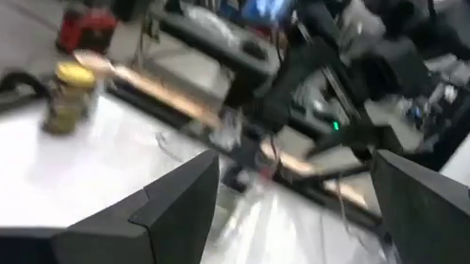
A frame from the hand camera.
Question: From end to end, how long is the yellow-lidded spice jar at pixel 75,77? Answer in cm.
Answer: 11.7 cm.

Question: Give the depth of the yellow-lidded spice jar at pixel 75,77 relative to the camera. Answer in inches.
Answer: 18.3 in.

